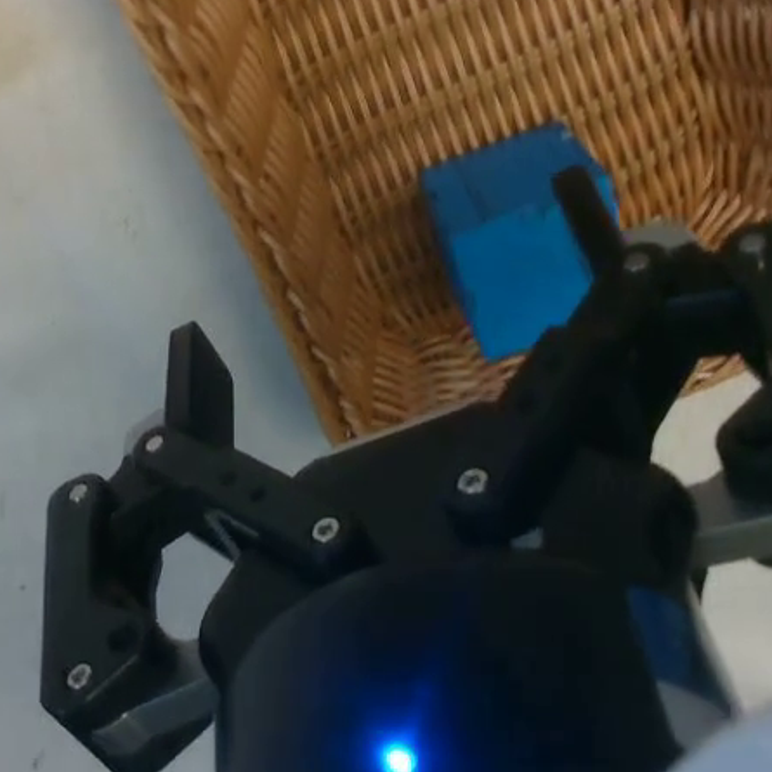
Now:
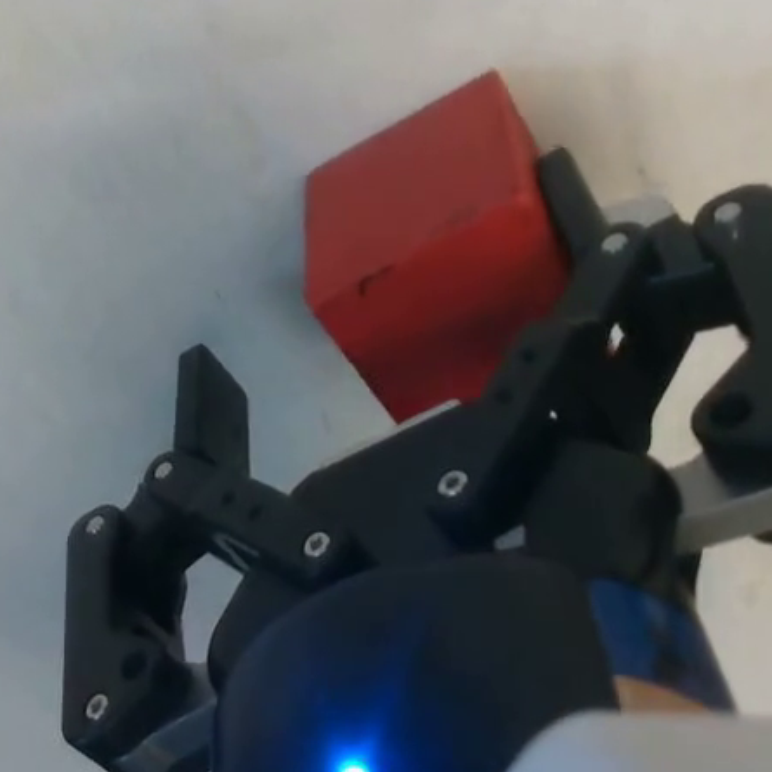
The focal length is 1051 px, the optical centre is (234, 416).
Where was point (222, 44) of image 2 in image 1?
out of view
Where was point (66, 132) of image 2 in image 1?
out of view
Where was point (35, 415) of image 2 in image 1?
out of view
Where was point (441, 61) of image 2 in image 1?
out of view
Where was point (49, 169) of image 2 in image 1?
out of view
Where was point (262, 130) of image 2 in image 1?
out of view
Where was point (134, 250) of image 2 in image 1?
out of view
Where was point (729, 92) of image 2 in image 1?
out of view
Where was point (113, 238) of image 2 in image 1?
out of view
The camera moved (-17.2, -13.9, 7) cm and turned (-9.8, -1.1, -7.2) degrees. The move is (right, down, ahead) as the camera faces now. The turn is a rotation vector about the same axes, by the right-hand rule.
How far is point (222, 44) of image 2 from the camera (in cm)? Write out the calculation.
In image 1: out of view, so can't triangulate
Depth ≈ 23.5 cm
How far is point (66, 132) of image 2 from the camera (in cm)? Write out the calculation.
In image 1: out of view, so can't triangulate
Depth ≈ 25.2 cm
